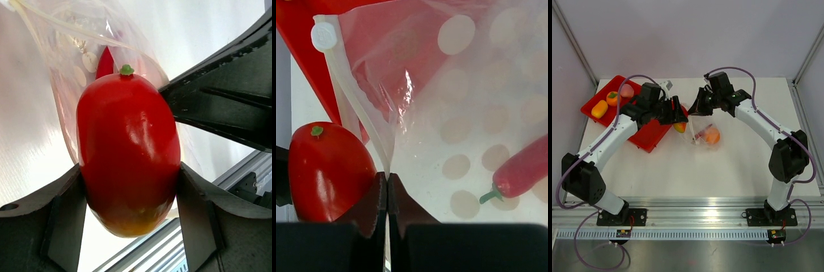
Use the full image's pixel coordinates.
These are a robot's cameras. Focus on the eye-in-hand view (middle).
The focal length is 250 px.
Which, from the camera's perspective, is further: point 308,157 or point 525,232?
point 308,157

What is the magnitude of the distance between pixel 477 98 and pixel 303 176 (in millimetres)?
242

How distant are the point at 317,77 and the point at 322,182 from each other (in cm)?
33.7

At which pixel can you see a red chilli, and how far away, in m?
[543,158], 0.271 m

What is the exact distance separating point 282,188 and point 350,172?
0.269ft

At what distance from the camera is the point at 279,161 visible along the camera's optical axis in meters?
0.166

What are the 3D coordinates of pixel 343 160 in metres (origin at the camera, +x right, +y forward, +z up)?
(-0.037, 0.134, -0.013)

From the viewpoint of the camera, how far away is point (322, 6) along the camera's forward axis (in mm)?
477

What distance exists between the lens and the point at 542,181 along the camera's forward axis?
0.973 ft

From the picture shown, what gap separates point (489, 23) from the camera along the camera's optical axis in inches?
11.57

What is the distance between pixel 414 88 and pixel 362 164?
0.237 meters

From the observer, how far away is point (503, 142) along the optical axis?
31.2 cm

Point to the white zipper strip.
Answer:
(350,94)

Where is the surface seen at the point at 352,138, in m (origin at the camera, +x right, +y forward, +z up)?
(-0.035, 0.147, -0.002)

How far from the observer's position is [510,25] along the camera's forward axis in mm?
282

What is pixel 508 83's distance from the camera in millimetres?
293

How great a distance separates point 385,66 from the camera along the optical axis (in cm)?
33.1

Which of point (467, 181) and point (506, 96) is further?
point (467, 181)

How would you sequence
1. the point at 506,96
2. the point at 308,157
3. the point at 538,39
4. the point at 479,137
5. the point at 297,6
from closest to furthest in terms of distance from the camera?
the point at 308,157 < the point at 538,39 < the point at 506,96 < the point at 479,137 < the point at 297,6
